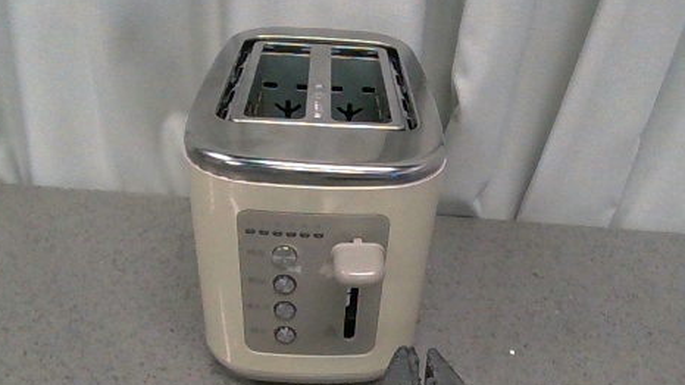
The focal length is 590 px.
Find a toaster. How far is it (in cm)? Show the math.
Location: (350, 240)
Edges: (191, 202), (434, 208)
Apparent size = √((434 − 191)² + (208 − 202)²) = 243 px
True size ≈ 13.8 cm
Depth = focal length × true size / apparent size = 590 × 13.8 / 243 = 33.5 cm
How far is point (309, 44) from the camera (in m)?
0.458
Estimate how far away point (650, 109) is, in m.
0.532
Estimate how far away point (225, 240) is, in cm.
33.3
